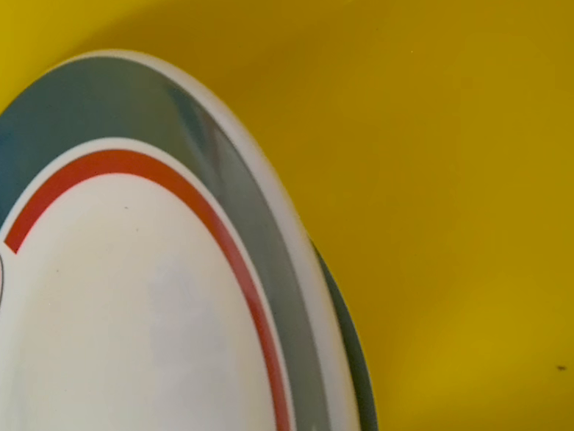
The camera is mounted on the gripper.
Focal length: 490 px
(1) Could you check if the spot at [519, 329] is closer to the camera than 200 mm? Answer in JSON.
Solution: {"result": true}
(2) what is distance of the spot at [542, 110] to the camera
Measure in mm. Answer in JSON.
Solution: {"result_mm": 137}
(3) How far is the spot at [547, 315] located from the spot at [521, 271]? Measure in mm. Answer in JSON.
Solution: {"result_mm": 13}
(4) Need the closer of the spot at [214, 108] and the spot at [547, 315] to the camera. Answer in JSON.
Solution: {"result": "spot at [214, 108]"}
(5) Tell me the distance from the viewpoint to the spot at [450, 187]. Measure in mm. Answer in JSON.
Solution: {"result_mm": 144}
